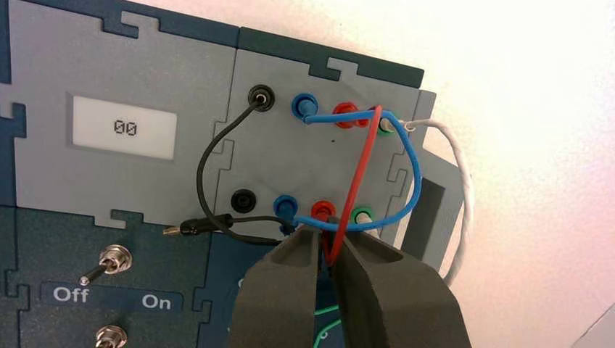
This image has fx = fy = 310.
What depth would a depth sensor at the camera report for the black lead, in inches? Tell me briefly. About 6.5 inches.
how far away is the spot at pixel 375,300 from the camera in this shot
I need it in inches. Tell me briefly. About 2.9 inches from the camera.
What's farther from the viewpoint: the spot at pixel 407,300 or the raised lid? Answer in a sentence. The camera can't see the raised lid from here.
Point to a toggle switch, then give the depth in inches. 109,263, 6.5 inches
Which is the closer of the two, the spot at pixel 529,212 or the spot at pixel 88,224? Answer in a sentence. The closer one is the spot at pixel 88,224.
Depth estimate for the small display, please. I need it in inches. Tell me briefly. Estimated at 6.1 inches.
